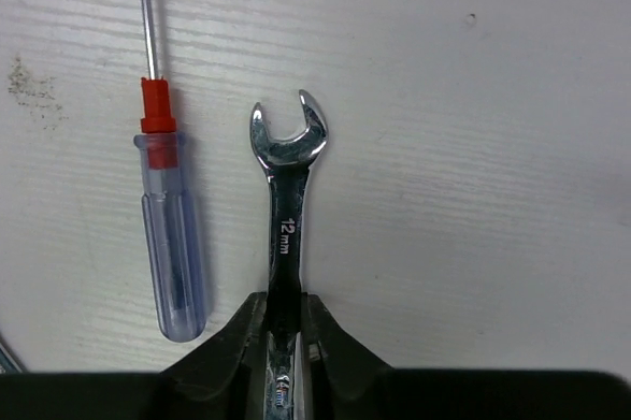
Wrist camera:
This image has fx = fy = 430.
How big is the gap between the gripper tips and the wrench at 285,160 in m?
0.049 meters
